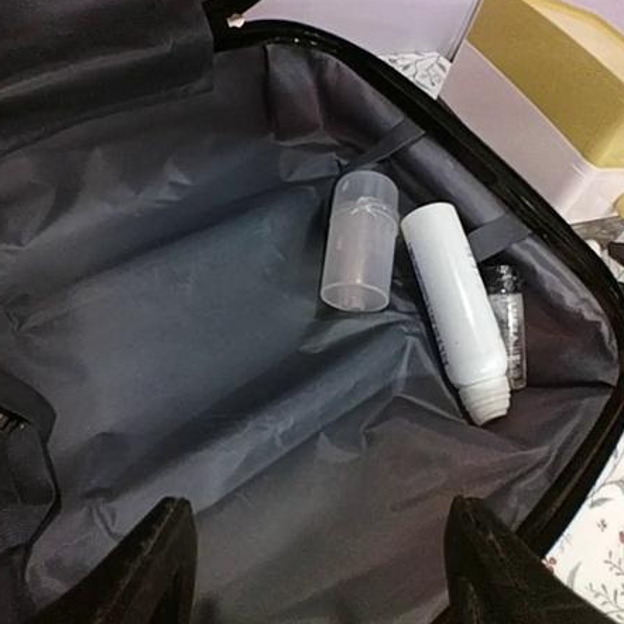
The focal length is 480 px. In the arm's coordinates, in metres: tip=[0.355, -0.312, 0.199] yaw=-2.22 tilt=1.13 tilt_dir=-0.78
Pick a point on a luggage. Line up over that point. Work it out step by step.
Luggage: pixel (109, 345)
Going straight down, the gripper lands at: (237, 568)
Error right in the picture ≈ -0.094 m
Error up in the picture ≈ 0.126 m
Picture right, in the arm's axes = (cos(yaw), sin(yaw)) = (cos(-2.22), sin(-2.22)) = (-0.605, -0.797)
Picture up, in the arm's axes = (-sin(yaw), cos(yaw)) = (0.797, -0.605)
Move = error right × picture right + error up × picture up = -0.094 × (-0.605, -0.797) + 0.126 × (0.797, -0.605) = (0.157, -0.001) m
New position = tip + move = (0.355, -0.312) + (0.157, -0.001) = (0.512, -0.313) m
Distance to move = √(0.157² + (-0.001)²) = 0.157 m
Lined up already (within 0.02 m)? 0.157 ≥ 0.02, so no
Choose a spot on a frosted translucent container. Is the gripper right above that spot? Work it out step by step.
Frosted translucent container: pixel (363, 211)
Going straight down, the gripper lands at: (237, 568)
Error right in the picture ≈ 0.062 m
Error up in the picture ≈ 0.232 m
Picture right, in the arm's axes = (cos(yaw), sin(yaw)) = (cos(-2.22), sin(-2.22)) = (-0.605, -0.797)
Picture up, in the arm's axes = (-sin(yaw), cos(yaw)) = (0.797, -0.605)
Move = error right × picture right + error up × picture up = 0.062 × (-0.605, -0.797) + 0.232 × (0.797, -0.605) = (0.147, -0.190) m
New position = tip + move = (0.355, -0.312) + (0.147, -0.190) = (0.502, -0.502) m
Distance to move = √(0.147² + (-0.190)²) = 0.240 m
Lined up (within 0.02 m)? 0.240 ≥ 0.02, so no
